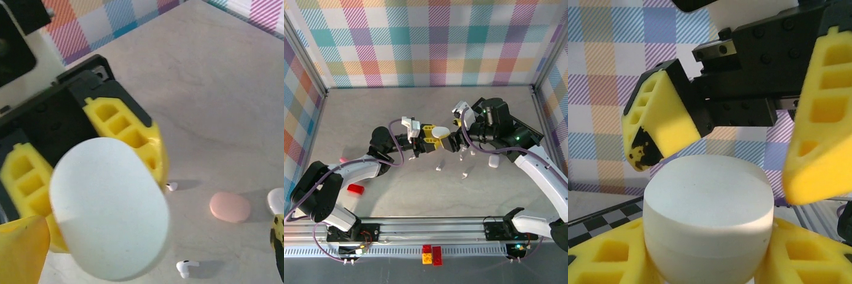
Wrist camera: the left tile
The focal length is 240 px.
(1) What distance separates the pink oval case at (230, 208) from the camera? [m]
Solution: Estimated at 0.363 m.
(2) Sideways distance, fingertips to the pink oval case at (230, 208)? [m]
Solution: Something like 0.111 m to the right.
